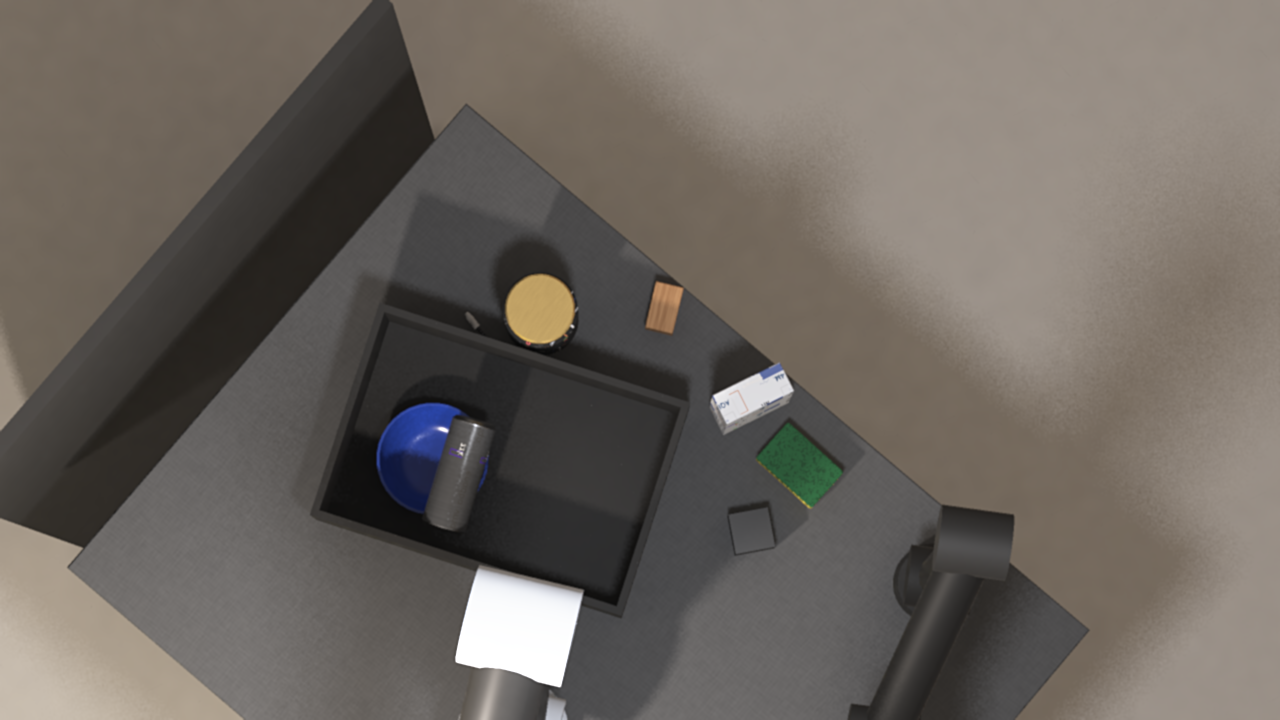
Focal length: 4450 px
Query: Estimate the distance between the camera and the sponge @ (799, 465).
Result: Roughly 17.2 ft.
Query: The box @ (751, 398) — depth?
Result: Depth: 16.8 ft.
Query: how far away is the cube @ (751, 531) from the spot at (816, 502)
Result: Close to 0.3 ft.
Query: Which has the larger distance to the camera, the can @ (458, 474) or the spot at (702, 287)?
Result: Looks like the spot at (702, 287).
